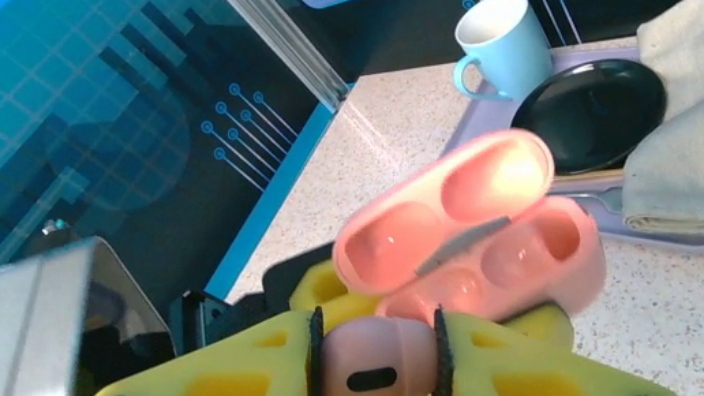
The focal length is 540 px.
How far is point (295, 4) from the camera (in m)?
0.812
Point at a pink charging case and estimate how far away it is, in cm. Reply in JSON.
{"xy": [540, 260], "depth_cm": 13.0}
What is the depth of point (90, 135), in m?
0.661
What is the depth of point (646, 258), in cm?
41.7
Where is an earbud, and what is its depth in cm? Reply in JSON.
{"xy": [379, 359], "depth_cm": 7.8}
